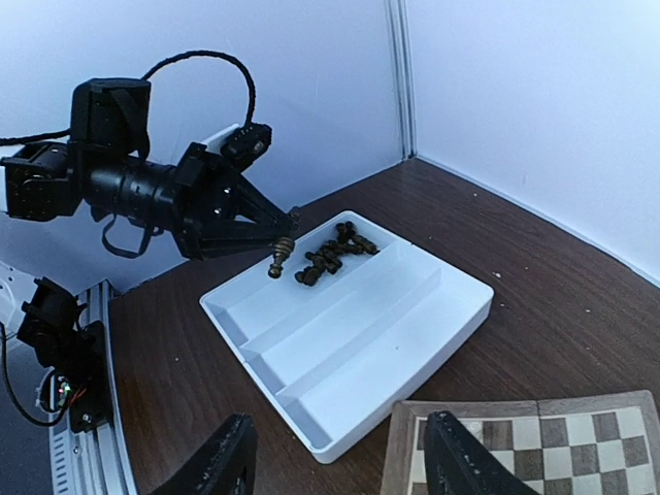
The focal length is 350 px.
- Looking at this frame, how far are the fingertips from the square wooden chessboard near column 588, row 446? Round it.
- 30 cm
- How far away does the white tray near column 335, row 350 sit from the point where this was shot? Round it.
- 36 cm
